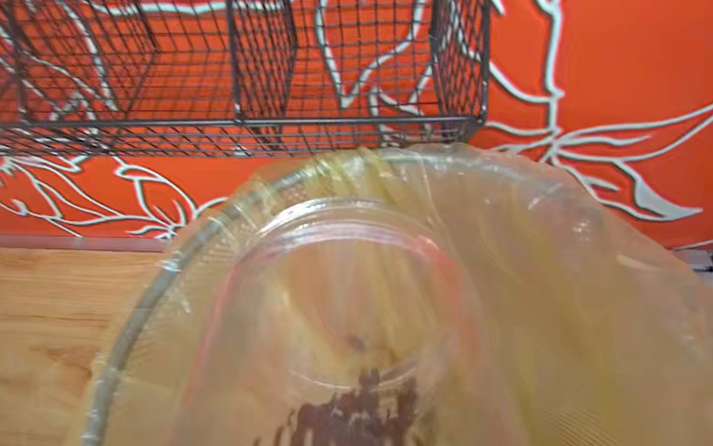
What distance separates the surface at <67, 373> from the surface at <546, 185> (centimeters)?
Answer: It comes to 52.8 cm.
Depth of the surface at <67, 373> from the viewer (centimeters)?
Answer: Close to 47.0 cm.
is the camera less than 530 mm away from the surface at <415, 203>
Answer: yes
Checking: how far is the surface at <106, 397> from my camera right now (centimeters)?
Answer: That's 16.7 cm.
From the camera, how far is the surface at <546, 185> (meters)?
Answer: Approximately 0.198 m.
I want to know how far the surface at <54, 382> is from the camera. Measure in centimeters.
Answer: I'd say 46.4 cm.
